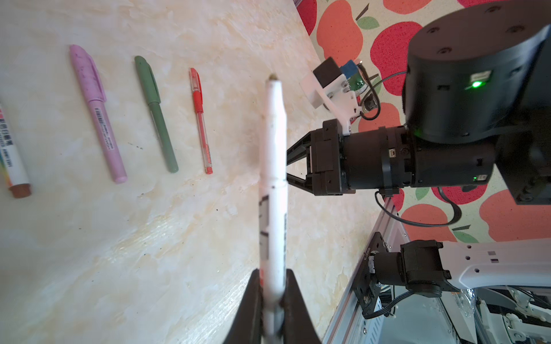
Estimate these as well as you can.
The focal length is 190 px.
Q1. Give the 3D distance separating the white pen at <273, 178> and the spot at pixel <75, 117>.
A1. 9.1 inches.

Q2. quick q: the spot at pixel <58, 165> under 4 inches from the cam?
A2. Nope.

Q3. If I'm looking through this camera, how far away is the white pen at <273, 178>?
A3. 2.5 inches.

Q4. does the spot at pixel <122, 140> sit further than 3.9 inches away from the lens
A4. Yep.

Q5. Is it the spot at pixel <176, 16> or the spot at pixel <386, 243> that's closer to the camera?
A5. The spot at pixel <176, 16>.

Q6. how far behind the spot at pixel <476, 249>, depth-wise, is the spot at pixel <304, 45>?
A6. 11.0 inches.

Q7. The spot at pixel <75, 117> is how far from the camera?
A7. 7.3 inches.

